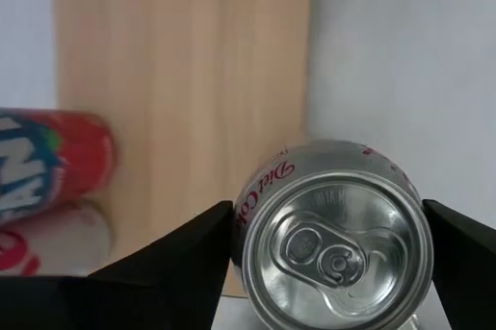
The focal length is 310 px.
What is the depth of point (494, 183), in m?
0.28
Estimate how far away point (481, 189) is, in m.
0.28
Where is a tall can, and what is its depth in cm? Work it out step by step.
Position in the image: (333, 248)
Endpoints: (234, 234), (430, 234)
Apparent size = 430 - 234 = 196 px
Physical size ≈ 5.6 cm
Distance = focal length * physical size / apparent size = 310 * 5.6 / 196 = 8.9 cm
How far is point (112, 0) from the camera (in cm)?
23.2
